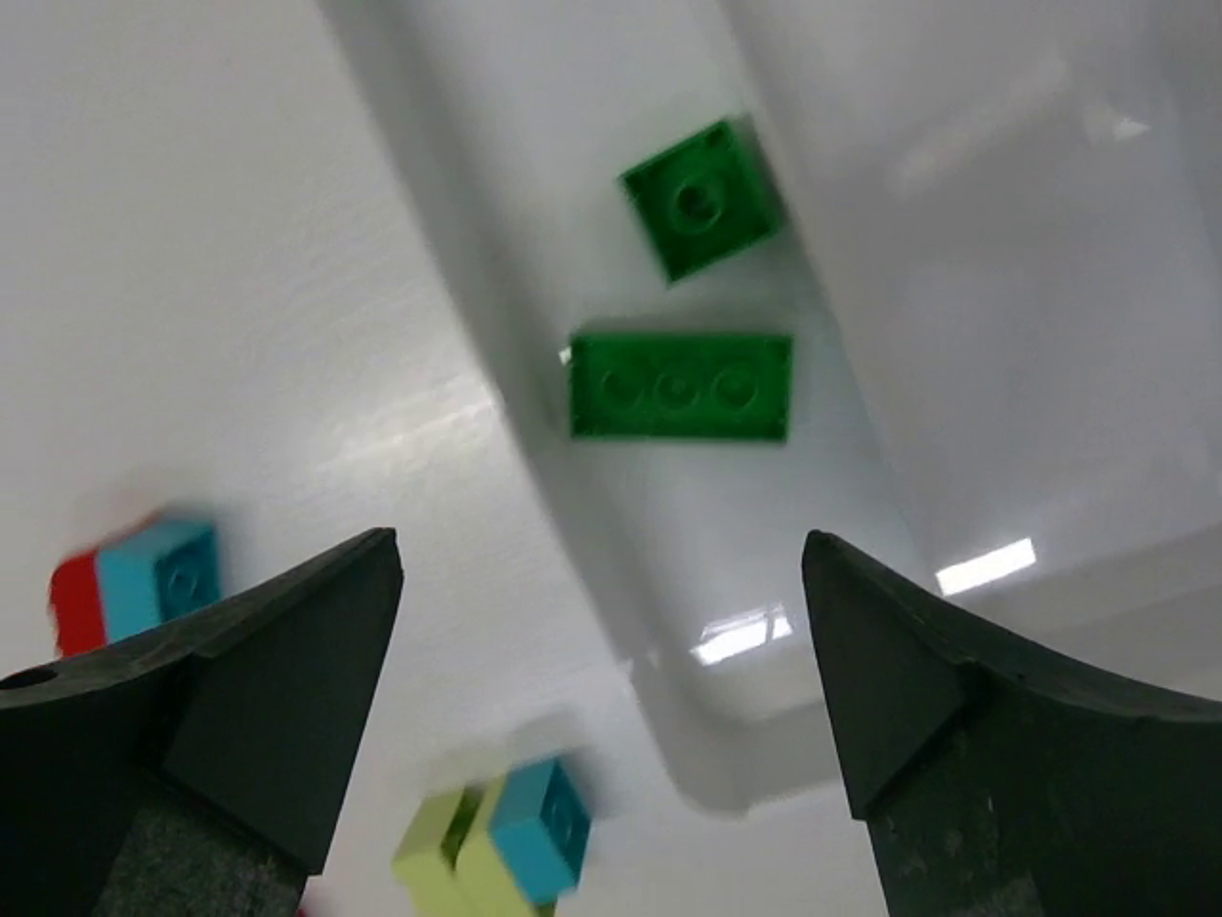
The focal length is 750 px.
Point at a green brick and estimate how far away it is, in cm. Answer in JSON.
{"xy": [690, 386], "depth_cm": 21.8}
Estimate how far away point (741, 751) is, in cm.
24.8
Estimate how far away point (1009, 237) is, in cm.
20.8
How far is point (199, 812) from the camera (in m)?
0.081
